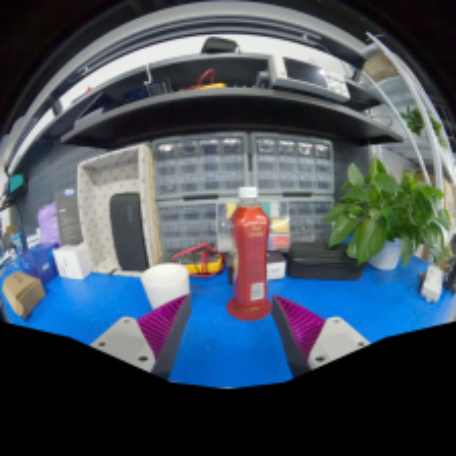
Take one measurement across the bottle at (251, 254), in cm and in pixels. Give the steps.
Real size: about 5.3 cm
Endpoints: (233, 254), (265, 254)
Size in the image = 265 - 233 = 32 px
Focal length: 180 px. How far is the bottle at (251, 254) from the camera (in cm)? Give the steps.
Depth = focal length * real size / size in the image = 180 * 5.3 / 32 = 29.8 cm
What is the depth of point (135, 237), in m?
0.42
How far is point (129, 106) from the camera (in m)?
0.30
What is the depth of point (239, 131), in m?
0.59
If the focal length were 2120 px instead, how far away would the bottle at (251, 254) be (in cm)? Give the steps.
Depth = focal length * real size / size in the image = 2120 * 5.3 / 32 = 351.1 cm
